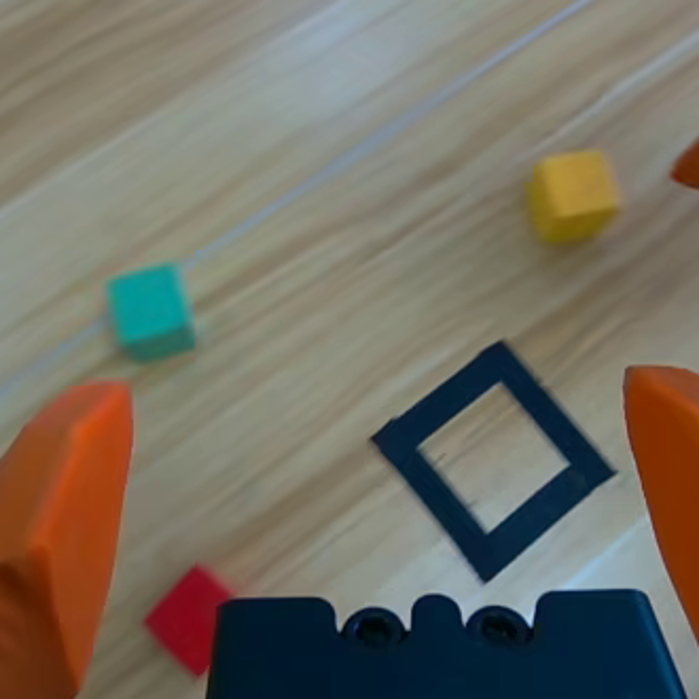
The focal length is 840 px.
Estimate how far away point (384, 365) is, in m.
0.496
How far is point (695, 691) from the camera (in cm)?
43.9
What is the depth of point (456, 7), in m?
0.576
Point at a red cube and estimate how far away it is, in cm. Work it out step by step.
Pixel: (183, 621)
Edge pixels: (168, 649), (227, 591)
Span in pixels = √((227 − 168)² + (649 − 591)²) = 83 px
True span ≈ 4.0 cm
Distance from the camera = focal length × true span ÷ span in pixels = 840 × 4.0 ÷ 83 = 40.5 cm
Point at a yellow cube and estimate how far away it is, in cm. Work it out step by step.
Pixel: (572, 193)
Edge pixels: (529, 204), (617, 189)
Span in pixels = √((617 − 529)² + (204 − 189)²) = 89 px
True span ≈ 5.1 cm
Distance from the camera = focal length × true span ÷ span in pixels = 840 × 5.1 ÷ 89 = 48.1 cm
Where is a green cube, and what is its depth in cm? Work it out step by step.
Pixel: (149, 308)
Edge pixels: (139, 273), (162, 356)
Span in pixels = √((162 − 139)² + (356 − 273)²) = 86 px
True span ≈ 5.0 cm
Distance from the camera = focal length × true span ÷ span in pixels = 840 × 5.0 ÷ 86 = 48.8 cm
